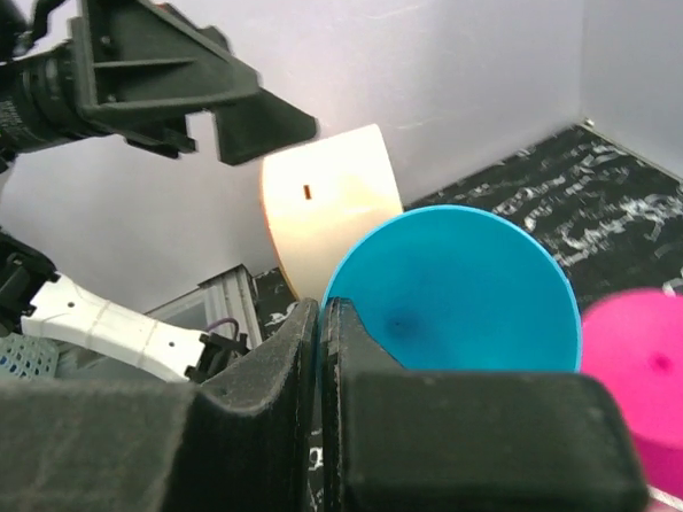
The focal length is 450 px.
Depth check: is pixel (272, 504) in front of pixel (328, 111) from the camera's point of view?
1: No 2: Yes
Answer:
2
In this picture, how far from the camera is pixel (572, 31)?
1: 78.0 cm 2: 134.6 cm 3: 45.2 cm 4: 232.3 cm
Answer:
1
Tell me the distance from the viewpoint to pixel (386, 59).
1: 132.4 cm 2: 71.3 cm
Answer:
2
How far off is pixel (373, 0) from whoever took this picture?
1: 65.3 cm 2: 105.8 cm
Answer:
1
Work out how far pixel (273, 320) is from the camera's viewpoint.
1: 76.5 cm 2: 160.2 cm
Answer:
1
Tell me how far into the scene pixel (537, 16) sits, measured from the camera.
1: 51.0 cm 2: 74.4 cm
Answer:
2
